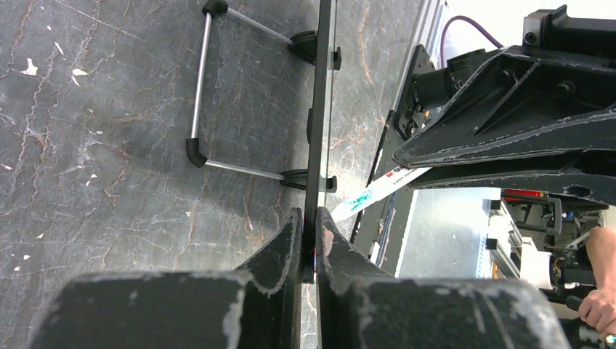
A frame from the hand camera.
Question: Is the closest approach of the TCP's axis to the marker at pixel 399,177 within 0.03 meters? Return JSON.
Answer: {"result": false}

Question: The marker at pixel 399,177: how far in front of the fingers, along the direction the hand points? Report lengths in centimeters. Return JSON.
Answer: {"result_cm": 2.2}

